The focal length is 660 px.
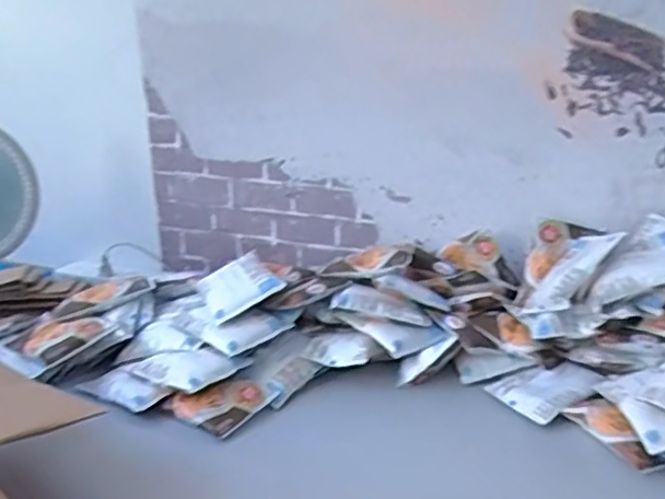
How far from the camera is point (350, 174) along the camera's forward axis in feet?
3.279

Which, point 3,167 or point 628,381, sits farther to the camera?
point 3,167

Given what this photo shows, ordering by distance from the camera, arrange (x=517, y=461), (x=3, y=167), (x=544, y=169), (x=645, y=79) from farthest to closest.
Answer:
(x=3, y=167)
(x=544, y=169)
(x=645, y=79)
(x=517, y=461)

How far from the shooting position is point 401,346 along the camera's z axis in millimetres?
822

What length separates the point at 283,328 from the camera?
0.847 m

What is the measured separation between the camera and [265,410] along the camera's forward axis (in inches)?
30.37

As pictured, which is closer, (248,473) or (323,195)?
(248,473)

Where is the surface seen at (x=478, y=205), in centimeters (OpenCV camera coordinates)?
(20.7, -6.3, 93.1)

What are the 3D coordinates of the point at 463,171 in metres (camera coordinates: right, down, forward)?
(0.185, -0.111, 0.931)

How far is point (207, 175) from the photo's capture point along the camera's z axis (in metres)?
1.095

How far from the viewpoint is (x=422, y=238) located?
97.6 cm

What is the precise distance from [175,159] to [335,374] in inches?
19.07

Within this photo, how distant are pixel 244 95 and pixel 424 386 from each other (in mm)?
504

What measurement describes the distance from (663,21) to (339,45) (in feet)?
1.367

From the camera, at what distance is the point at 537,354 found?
0.791 meters

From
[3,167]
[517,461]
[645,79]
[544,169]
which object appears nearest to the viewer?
[517,461]

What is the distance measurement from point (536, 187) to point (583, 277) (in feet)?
0.552

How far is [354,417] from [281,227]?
40.7cm

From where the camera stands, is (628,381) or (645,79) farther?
(645,79)

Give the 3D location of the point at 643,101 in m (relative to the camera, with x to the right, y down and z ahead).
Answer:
(0.385, -0.183, 0.804)

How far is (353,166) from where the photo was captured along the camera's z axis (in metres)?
0.994

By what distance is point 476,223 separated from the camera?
936 mm

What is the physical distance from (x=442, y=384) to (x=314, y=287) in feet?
0.677
